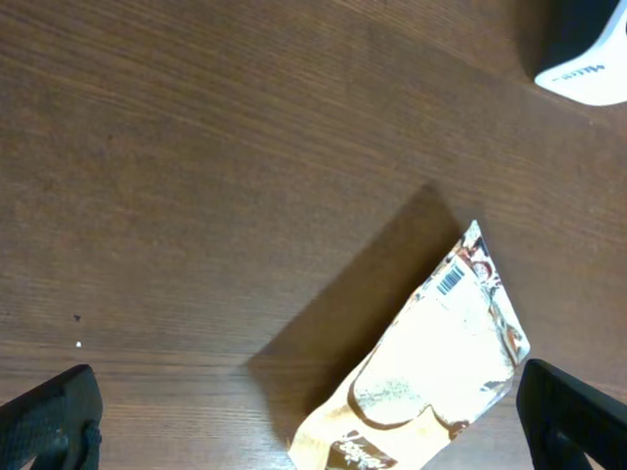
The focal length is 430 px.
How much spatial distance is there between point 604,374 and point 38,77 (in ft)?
1.820

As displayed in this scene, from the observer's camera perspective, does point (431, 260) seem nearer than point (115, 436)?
No

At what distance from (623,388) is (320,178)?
43.2cm

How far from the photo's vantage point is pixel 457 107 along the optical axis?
0.321 m

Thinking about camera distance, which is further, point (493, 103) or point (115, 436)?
point (493, 103)

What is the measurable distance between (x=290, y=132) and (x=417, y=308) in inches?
6.08

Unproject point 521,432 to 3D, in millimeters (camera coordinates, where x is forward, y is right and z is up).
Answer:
(413, 204, -194)

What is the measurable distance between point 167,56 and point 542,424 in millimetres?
249

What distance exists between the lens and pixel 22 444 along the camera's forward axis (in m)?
0.070

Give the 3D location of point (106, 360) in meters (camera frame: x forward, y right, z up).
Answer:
(0.259, -0.127, -0.077)

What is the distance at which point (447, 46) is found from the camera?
1.013 feet

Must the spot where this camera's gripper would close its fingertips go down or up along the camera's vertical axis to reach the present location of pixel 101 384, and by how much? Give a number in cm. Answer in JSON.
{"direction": "down", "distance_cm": 5.9}

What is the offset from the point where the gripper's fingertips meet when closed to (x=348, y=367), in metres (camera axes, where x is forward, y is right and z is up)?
(0.229, 0.028, -0.068)

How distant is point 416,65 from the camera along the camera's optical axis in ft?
0.991

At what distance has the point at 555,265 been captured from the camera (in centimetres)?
38.9

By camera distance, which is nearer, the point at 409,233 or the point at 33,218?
the point at 33,218

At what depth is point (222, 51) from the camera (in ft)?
0.831

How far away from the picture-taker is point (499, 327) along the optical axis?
1.109ft

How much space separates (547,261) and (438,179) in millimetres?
148

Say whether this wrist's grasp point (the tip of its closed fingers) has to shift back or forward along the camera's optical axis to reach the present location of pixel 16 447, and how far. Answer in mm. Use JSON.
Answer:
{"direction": "back", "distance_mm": 26}

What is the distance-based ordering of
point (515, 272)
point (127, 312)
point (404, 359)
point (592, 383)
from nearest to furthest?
point (127, 312), point (404, 359), point (515, 272), point (592, 383)

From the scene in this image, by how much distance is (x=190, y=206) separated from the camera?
26.2cm

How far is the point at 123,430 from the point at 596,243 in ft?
1.420

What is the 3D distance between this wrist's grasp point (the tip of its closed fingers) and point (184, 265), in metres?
0.189

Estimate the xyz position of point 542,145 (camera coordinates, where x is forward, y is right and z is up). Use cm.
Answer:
(35.9, 19.5, 7.6)

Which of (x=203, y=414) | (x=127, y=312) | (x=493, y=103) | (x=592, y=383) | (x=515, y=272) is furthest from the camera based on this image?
(x=592, y=383)

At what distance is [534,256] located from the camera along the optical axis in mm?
377
